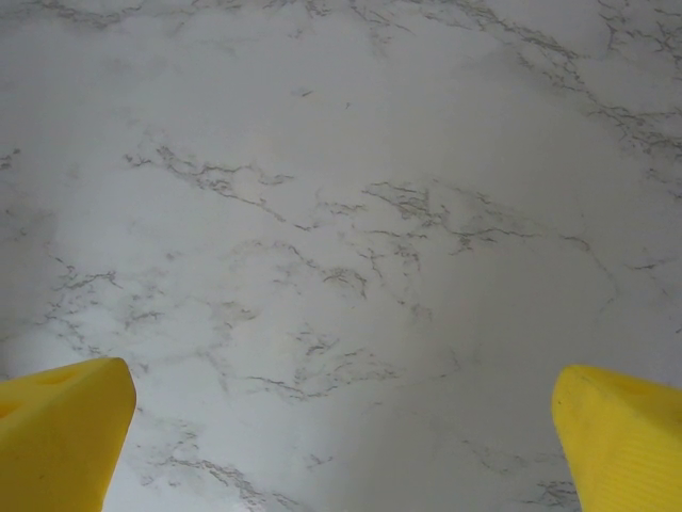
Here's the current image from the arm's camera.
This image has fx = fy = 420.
For this photo, is the spot at pixel (x=306, y=207) or the spot at pixel (x=78, y=386) closer to the camera?
The spot at pixel (x=78, y=386)
Quick one: depth of the spot at pixel (x=122, y=249)?
Approx. 23.7 cm
From the camera, how far is the spot at pixel (x=385, y=370)?
Approx. 23.2 cm
How far would I have to move to get from the spot at pixel (x=385, y=370) to the spot at pixel (x=306, y=207) in a straight line?
Approx. 10.1 cm
How far away does the spot at pixel (x=150, y=235) sit from the point where this was shot?
Approx. 23.7 cm
Tell me the distance from the viewpoint to the spot at pixel (x=291, y=453).
Approx. 22.9 cm
